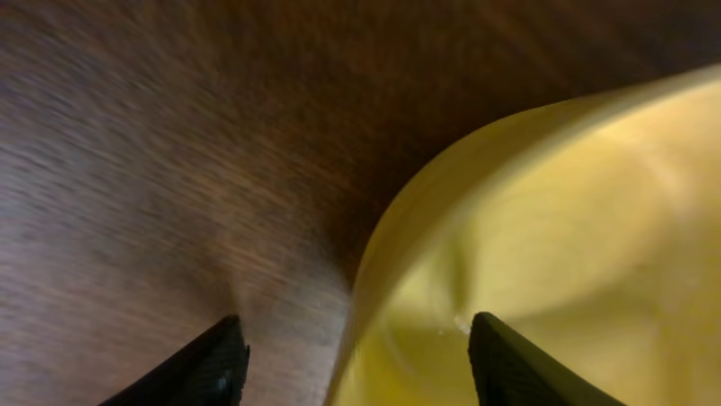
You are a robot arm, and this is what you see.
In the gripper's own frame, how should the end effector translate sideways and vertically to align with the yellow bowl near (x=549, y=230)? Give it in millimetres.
right: 54 millimetres, then up: 20 millimetres

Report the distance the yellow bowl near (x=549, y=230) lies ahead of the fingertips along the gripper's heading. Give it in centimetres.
1.8 centimetres

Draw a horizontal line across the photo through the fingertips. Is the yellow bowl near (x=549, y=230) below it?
no

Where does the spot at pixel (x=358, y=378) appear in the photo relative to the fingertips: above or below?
below

